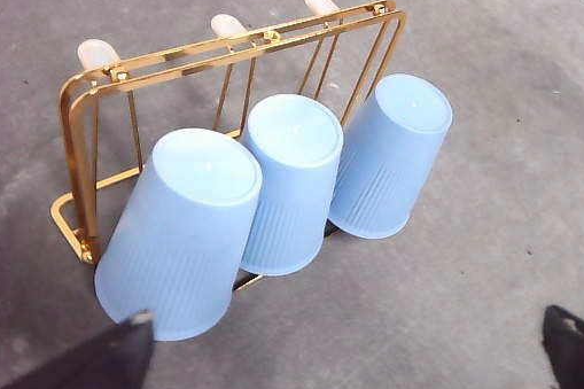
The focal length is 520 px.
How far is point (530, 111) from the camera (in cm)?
64.3
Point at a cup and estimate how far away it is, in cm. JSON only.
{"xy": [169, 264], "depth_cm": 27.0}
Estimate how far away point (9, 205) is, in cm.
37.1
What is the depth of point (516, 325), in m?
0.457
